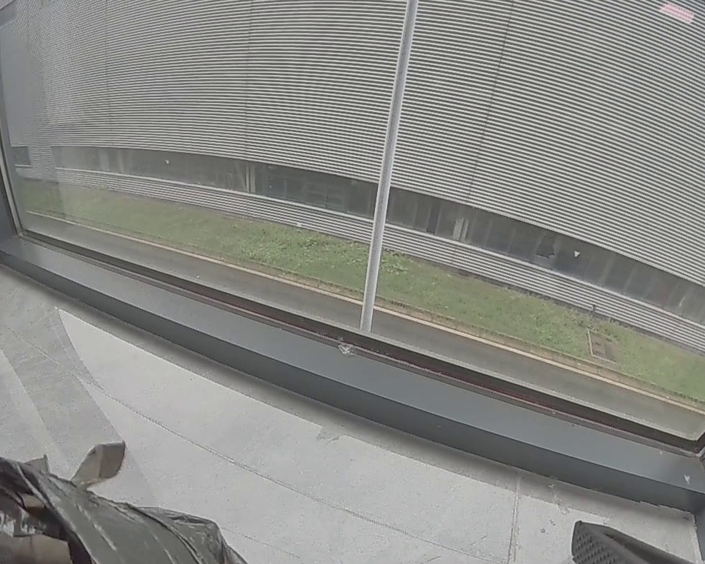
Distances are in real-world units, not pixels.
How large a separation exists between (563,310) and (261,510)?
386mm

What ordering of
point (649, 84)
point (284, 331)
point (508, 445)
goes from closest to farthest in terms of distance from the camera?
point (649, 84), point (508, 445), point (284, 331)

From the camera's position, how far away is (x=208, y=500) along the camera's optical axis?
1.066 ft

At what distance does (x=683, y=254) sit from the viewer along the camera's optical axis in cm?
29.3

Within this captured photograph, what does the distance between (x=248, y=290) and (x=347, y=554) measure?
1.225 ft

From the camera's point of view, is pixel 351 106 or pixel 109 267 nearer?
pixel 351 106

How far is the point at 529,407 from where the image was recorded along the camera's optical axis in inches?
15.90

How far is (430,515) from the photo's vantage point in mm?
325

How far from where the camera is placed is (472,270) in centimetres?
39.6

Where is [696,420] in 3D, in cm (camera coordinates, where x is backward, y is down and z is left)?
(-33.8, 16.4, -44.9)

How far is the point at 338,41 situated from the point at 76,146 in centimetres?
49.3

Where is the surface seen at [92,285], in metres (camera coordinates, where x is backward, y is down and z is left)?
(-0.571, -0.009, 0.443)

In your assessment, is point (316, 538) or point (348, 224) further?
point (348, 224)

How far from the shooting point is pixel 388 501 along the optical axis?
339 millimetres

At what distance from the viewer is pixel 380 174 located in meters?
0.393

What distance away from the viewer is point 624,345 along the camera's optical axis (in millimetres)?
353

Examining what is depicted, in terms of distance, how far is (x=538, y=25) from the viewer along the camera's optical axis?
0.277 metres

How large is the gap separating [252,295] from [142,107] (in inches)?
12.22

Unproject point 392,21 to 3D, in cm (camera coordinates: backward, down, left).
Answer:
(-32.3, -25.2, -3.2)

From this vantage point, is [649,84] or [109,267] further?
[109,267]

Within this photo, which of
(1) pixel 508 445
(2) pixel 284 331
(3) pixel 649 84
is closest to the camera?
(3) pixel 649 84

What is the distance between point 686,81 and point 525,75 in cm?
15.1

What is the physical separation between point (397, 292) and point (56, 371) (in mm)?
498
